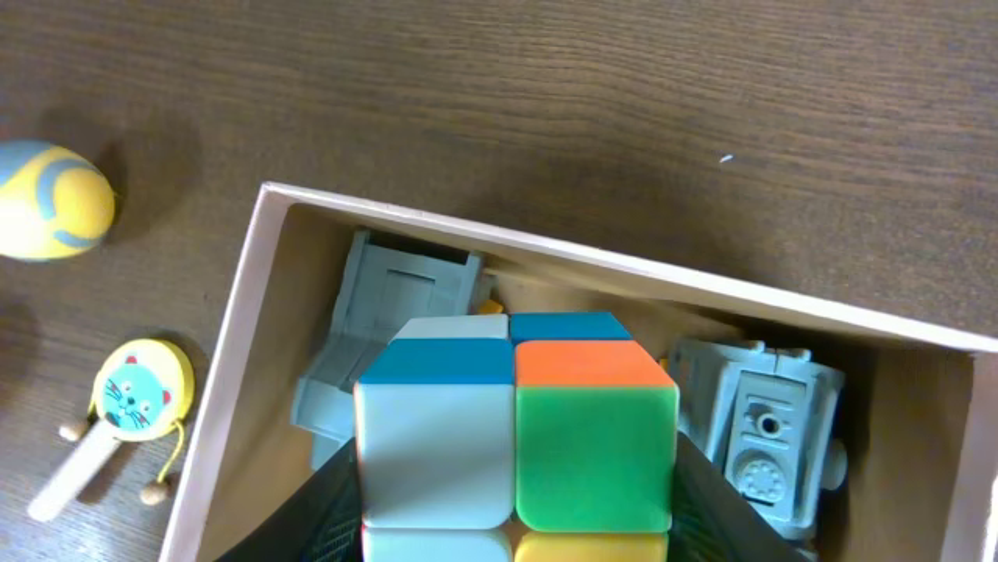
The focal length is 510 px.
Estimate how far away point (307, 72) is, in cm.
26.5
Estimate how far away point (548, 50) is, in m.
0.241
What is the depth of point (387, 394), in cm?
8.1
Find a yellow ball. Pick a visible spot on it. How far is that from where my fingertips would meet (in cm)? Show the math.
Where the fingertips would meet: at (493, 465), depth ≈ 9.5 cm
Yellow ball: at (56, 195), depth ≈ 23.5 cm
Forward = object depth - fingertip depth = 23.5 - 9.5 = 14.0 cm
Right of the fingertips ≈ -20.5 cm
Down from the fingertips ≈ -7.4 cm
Total distance = sqrt(forward^2 + right^2 + down^2) = sqrt(14.0^2 + (-20.5)^2 + (-7.4)^2) = 25.9 cm
